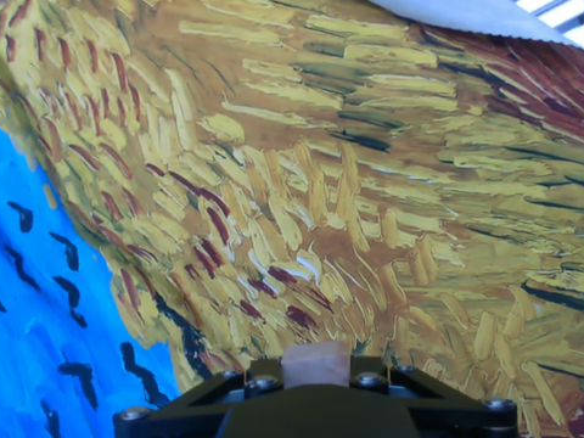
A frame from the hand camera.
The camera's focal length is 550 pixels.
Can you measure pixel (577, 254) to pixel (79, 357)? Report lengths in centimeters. 41.5 centimeters
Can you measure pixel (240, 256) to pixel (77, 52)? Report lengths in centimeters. 21.4 centimeters
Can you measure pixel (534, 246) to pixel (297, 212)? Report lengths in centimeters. 19.1 centimeters
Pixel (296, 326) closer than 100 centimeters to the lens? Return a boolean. True
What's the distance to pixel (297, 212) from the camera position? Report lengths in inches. 17.7 inches
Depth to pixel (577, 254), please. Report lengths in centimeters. 42.2 centimeters
